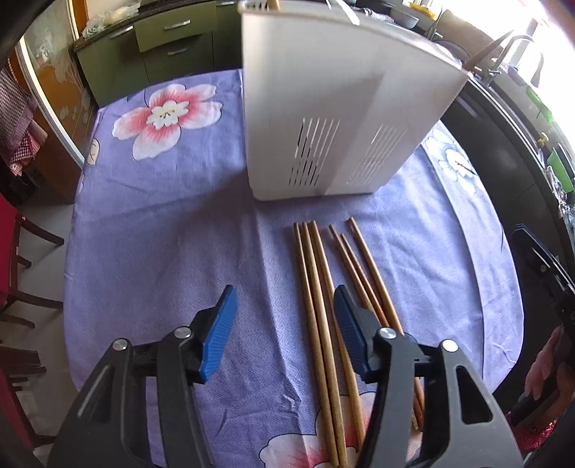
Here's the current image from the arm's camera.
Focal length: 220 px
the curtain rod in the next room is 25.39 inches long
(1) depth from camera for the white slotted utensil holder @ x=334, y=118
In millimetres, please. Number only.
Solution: 114
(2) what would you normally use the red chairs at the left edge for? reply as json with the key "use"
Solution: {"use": "sitting on"}
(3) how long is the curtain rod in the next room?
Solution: 25.39 inches
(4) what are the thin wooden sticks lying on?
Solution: a purple floral tablecloth
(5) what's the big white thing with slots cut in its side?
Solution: a plastic basket or container
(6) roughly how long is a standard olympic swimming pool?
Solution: 50 metres
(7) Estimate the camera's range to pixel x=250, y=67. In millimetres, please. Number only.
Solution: 80
